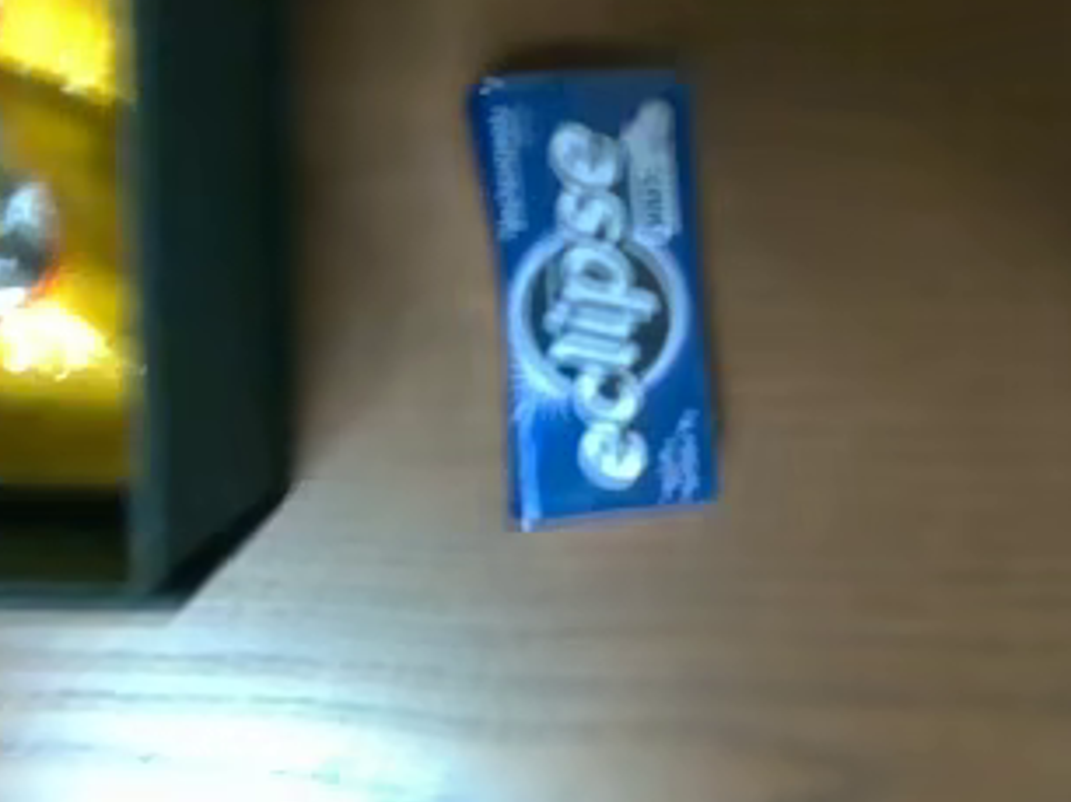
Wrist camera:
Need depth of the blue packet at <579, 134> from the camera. 19cm.
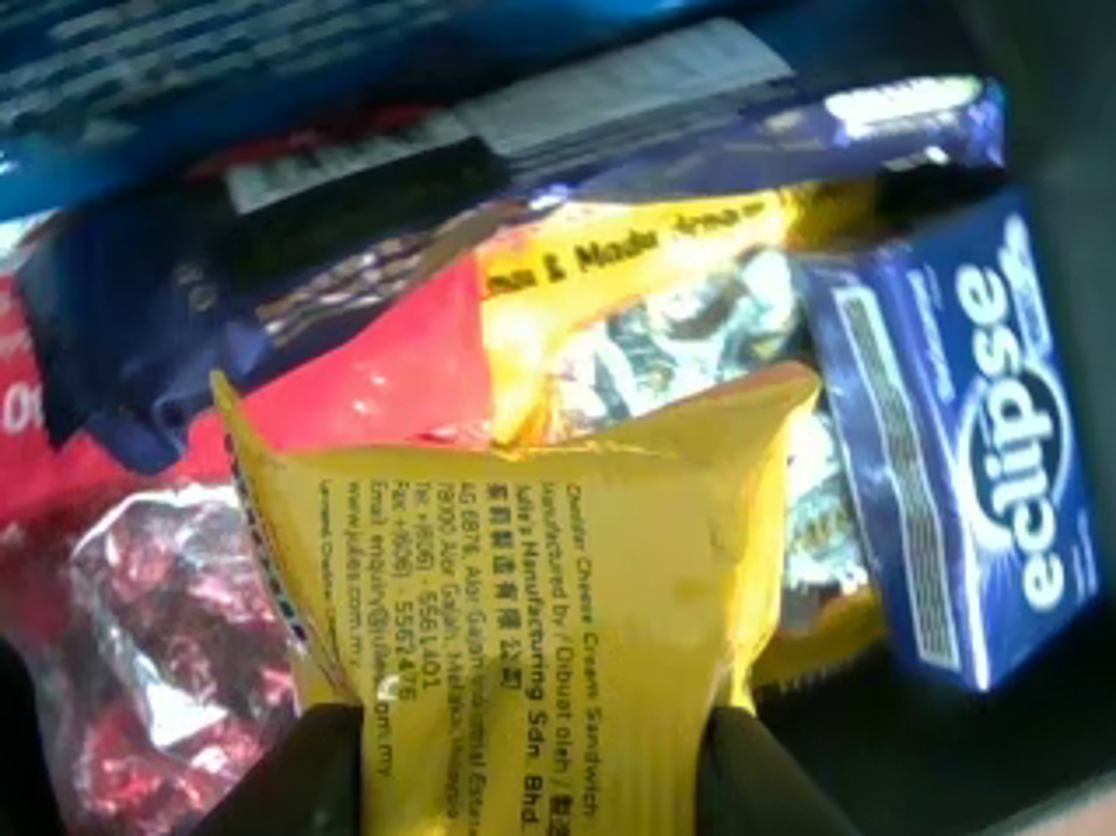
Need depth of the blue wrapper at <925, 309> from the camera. 17cm.
